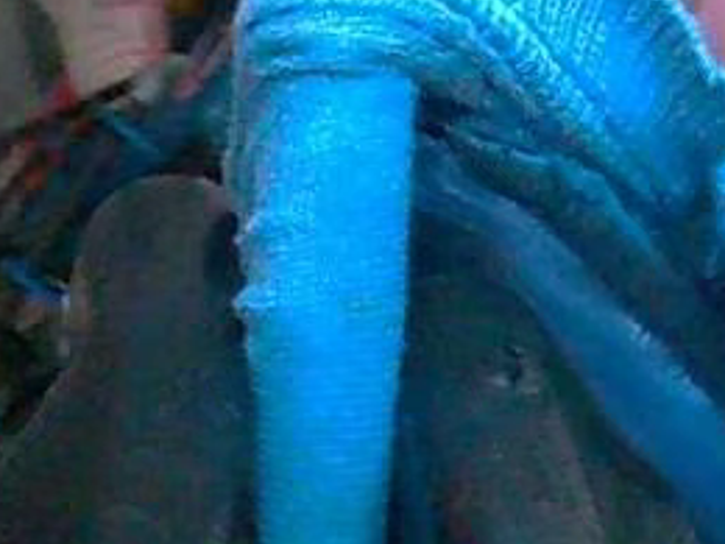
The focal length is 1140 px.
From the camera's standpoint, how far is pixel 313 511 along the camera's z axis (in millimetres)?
67

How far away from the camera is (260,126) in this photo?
3.13 inches

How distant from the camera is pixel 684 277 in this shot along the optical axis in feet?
0.304

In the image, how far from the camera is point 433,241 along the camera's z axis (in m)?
0.090

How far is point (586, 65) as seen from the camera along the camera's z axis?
0.086 metres

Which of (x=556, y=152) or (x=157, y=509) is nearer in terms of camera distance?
(x=157, y=509)

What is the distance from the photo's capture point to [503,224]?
0.091m

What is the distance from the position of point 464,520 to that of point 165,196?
0.119 ft

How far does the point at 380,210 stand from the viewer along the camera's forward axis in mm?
76

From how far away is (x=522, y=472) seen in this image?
6.5 centimetres

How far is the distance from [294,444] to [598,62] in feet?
0.127

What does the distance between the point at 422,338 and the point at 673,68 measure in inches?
1.19

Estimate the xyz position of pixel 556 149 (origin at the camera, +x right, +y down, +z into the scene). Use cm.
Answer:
(1.4, -0.9, 8.8)

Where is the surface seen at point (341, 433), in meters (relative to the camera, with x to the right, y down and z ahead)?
(-0.001, 0.009, 0.068)

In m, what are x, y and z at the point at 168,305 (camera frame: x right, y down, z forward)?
(-0.013, 0.002, 0.072)

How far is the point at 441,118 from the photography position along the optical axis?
3.41 inches
